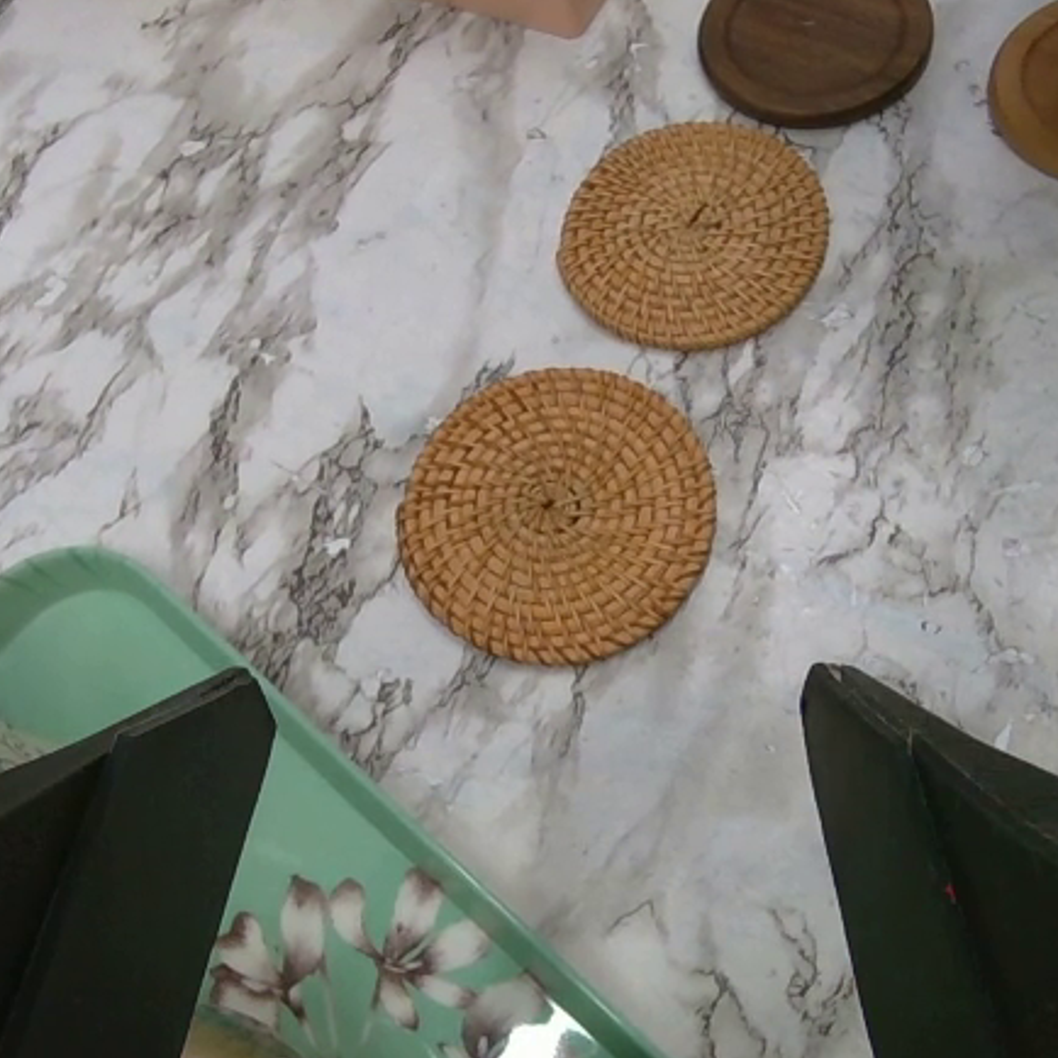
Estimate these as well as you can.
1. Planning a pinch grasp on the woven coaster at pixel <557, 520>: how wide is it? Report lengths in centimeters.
It's about 10.6 cm across.
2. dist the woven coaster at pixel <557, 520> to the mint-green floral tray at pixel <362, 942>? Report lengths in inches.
Looks like 5.7 in.
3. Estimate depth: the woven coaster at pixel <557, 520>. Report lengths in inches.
About 12.6 in from the camera.
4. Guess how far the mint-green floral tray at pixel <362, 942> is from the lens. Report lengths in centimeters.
Its depth is about 28.5 cm.
